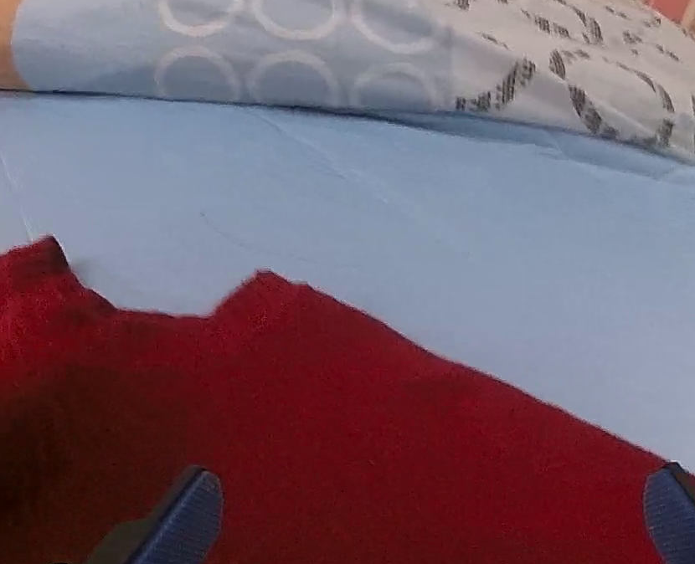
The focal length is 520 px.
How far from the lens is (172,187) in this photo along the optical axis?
0.376m

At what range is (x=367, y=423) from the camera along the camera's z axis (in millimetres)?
227

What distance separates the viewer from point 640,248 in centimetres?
39.6

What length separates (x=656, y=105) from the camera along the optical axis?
49.9 cm

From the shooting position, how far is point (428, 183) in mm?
422

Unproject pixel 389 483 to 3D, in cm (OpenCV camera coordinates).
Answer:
(1.6, 8.4, 20.4)

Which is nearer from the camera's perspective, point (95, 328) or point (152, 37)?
point (95, 328)

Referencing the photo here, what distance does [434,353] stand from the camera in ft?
0.896

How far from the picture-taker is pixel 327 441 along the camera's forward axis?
216mm

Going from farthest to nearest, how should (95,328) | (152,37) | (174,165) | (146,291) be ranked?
(152,37) > (174,165) > (146,291) > (95,328)

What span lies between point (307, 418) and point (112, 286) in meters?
0.152

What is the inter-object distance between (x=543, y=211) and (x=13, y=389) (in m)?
0.404

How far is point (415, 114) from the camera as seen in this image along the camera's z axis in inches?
19.94

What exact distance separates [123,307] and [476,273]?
22.5 centimetres

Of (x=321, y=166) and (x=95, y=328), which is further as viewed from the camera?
(x=321, y=166)

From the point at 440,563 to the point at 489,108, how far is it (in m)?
0.441

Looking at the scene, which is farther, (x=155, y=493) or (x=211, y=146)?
(x=211, y=146)

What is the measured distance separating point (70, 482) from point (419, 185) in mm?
337

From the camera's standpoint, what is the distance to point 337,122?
0.497m

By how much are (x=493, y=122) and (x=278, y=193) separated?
10.02 inches

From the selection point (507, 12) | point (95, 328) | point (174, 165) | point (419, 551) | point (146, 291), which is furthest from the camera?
point (507, 12)

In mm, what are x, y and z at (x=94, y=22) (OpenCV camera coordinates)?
(-283, -282, 461)

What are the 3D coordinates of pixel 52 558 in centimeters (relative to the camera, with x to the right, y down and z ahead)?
(-11.9, 10.1, 15.4)
